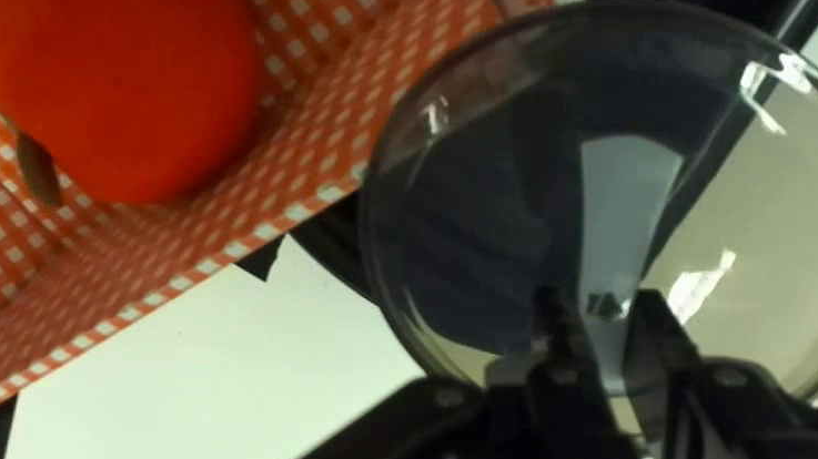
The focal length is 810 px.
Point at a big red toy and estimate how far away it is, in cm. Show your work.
Pixel: (121, 69)
Opposite edges: (19, 130), (247, 1)
Size in the image = √((247 − 19)² + (130 − 1)²) = 262 px
Physical size ≈ 7.5 cm
Depth = focal length × physical size ÷ size in the image = 810 × 7.5 ÷ 262 = 23.2 cm
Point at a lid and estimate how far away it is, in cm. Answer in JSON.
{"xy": [498, 214], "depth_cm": 17.0}
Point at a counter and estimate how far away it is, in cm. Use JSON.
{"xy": [219, 368], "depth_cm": 39.5}
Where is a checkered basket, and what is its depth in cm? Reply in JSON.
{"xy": [342, 121], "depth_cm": 21.3}
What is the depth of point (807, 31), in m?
0.243
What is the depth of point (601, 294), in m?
0.168
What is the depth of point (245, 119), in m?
0.246
